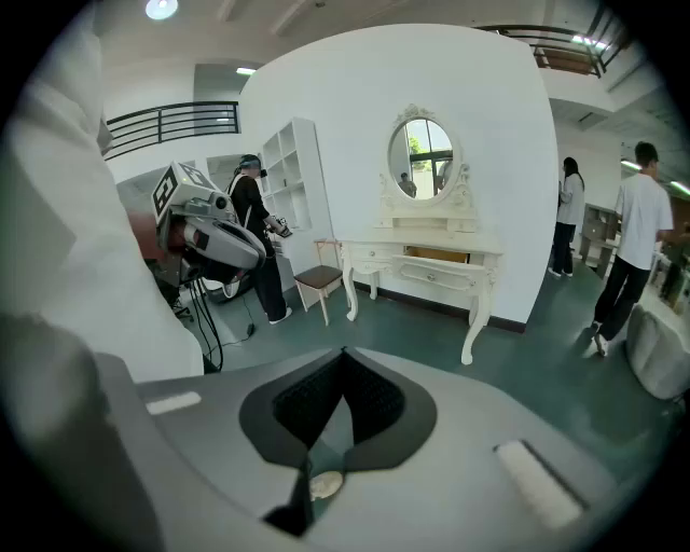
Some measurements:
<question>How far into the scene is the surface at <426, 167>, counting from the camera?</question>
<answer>0.95 metres, roughly.</answer>
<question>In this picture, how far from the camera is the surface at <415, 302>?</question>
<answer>Maybe 1.46 metres.</answer>
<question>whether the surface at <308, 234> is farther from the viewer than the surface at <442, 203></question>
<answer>yes</answer>
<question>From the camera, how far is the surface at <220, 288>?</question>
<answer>I'd say 2.16 metres.</answer>
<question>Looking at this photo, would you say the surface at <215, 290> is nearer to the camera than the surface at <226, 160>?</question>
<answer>yes</answer>
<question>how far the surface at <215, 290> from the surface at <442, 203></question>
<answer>Roughly 3.01 metres in a straight line.</answer>
